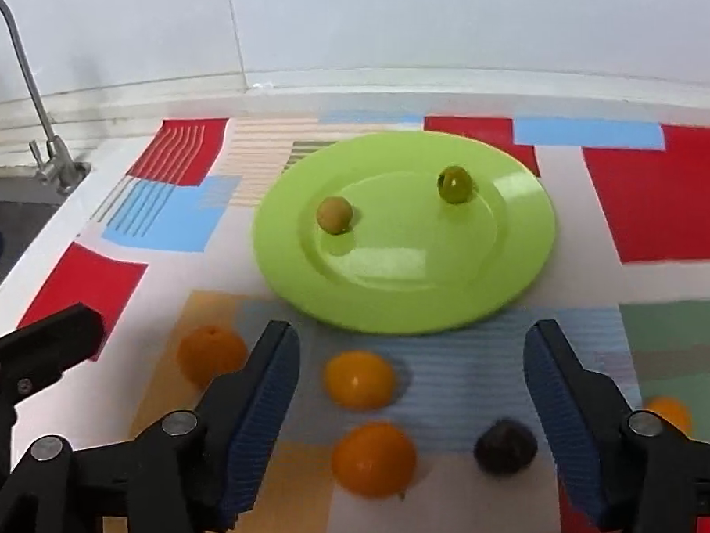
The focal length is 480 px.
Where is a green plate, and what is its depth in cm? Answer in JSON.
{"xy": [419, 263], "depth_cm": 32.6}
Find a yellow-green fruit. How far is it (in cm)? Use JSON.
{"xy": [453, 181], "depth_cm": 36.2}
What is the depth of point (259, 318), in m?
0.29
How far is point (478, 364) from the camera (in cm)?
26.6
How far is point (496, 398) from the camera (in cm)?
24.7
